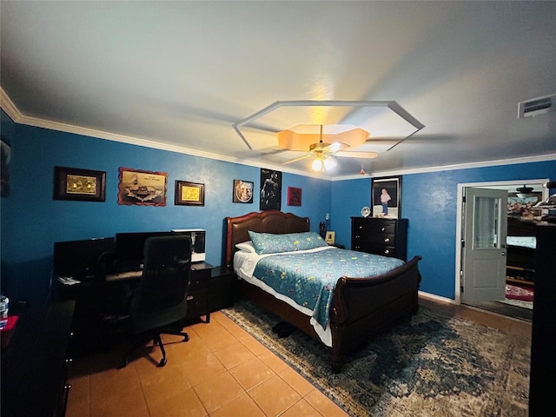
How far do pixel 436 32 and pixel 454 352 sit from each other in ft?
9.68

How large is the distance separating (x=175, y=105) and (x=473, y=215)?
470cm

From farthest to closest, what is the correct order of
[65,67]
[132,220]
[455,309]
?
[455,309] > [132,220] > [65,67]

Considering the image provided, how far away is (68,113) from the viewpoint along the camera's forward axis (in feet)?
6.98

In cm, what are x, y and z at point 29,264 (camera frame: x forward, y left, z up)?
(228, 261, -59)

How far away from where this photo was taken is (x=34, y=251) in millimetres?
2299

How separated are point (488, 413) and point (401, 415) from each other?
0.69 meters

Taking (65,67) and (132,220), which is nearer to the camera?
(65,67)

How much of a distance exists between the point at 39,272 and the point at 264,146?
115 inches

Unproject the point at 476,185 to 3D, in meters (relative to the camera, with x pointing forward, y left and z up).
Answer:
(3.61, -3.30, 0.38)

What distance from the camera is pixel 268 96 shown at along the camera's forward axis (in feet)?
5.56

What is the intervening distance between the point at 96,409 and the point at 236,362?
107 centimetres

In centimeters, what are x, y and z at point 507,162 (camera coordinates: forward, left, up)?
(331, -350, 71)

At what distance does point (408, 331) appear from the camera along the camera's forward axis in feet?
8.98

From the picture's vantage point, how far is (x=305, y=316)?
2.38 meters

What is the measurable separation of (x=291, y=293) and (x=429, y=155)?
114 inches

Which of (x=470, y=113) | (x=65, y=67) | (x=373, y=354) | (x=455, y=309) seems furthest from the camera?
(x=455, y=309)

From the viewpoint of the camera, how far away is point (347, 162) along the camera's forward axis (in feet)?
12.6

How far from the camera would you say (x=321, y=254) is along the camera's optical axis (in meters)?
3.66

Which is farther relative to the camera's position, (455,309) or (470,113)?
(455,309)

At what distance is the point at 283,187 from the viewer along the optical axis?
4.66 metres

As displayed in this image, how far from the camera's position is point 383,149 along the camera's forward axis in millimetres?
3008

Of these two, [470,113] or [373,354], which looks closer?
[470,113]
